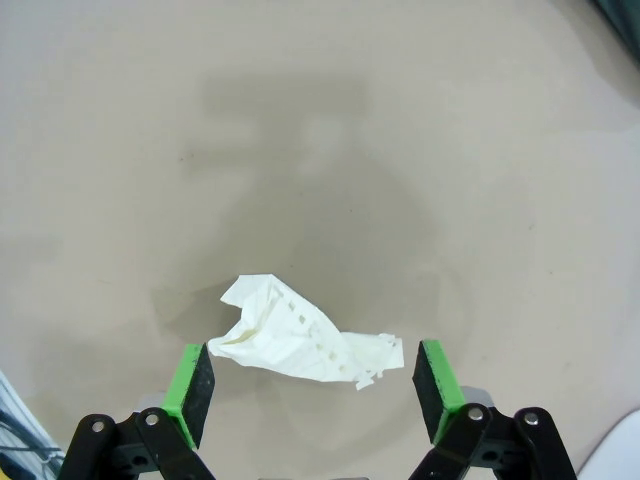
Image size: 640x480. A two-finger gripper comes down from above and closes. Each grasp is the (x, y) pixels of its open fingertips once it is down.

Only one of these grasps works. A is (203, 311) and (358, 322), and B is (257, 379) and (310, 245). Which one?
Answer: B

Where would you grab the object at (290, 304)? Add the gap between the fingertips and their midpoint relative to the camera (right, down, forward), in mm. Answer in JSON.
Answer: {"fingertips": [[270, 376], [321, 256]], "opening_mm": 72, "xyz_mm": [-13, 36, 180]}

